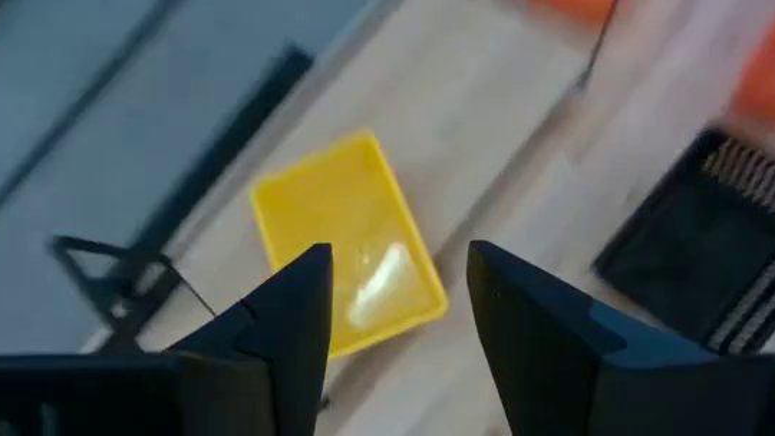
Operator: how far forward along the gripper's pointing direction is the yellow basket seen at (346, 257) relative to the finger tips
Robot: 24.2 cm.
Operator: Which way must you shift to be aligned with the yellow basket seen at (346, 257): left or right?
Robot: Left.
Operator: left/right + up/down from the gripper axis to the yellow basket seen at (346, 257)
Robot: Left by 1.9 cm, then down by 13.3 cm.
